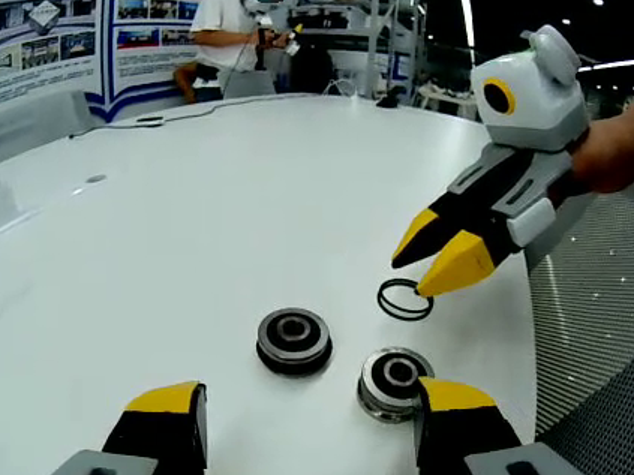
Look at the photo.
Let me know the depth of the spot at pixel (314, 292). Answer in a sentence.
From the lens, the spot at pixel (314, 292) is about 237 mm away.
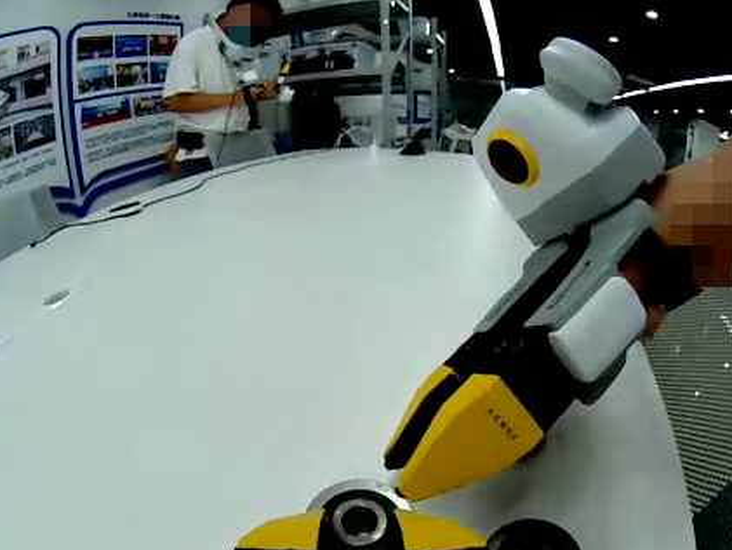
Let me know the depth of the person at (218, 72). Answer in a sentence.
From the lens, the person at (218, 72) is about 1253 mm away.
